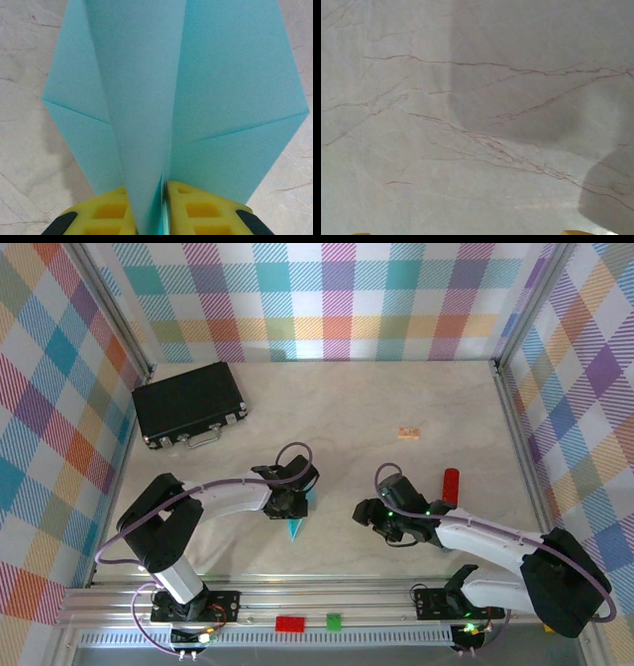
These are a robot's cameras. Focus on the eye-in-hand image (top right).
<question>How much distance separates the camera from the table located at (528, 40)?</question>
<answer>~99 mm</answer>
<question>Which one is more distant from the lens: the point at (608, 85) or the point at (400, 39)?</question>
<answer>the point at (400, 39)</answer>
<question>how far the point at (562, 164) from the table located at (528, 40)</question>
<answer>~40 mm</answer>
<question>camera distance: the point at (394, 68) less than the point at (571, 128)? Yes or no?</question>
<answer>no</answer>
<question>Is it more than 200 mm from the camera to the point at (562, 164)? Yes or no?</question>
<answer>no</answer>
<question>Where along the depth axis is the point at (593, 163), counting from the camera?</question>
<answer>~97 mm</answer>
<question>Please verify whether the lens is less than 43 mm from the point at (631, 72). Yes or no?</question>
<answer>no</answer>
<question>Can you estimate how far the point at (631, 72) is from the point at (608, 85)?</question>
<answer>~7 mm</answer>
